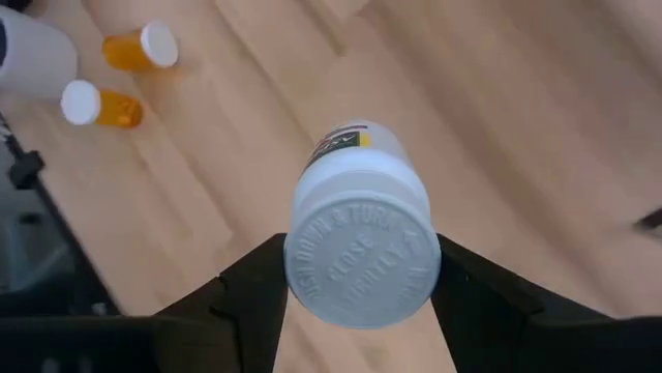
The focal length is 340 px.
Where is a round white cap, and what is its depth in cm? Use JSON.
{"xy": [81, 96], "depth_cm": 34.2}
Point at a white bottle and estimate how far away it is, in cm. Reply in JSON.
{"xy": [362, 244], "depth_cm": 8.5}
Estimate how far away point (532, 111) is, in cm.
30.3
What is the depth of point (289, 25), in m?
0.354
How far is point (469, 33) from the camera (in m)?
0.312
